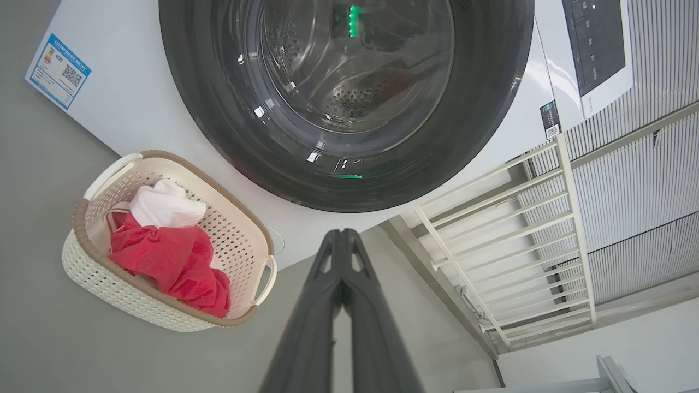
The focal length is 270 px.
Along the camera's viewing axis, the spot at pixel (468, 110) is 406 mm out.
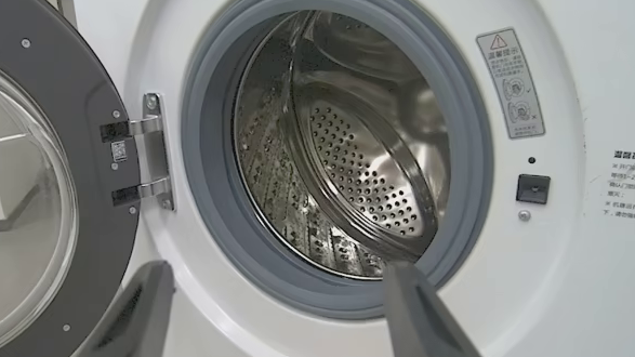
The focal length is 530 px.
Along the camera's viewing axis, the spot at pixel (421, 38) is 434 mm out.
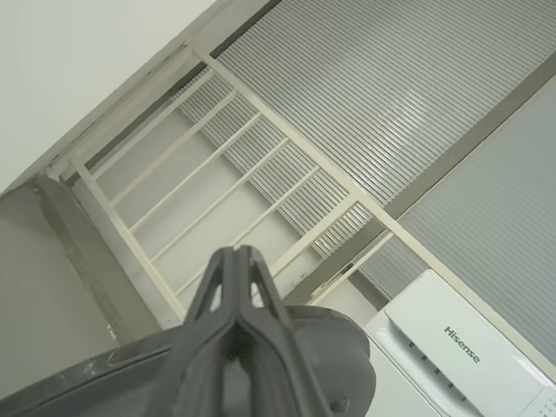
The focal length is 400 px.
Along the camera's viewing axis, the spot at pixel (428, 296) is 549 mm out.
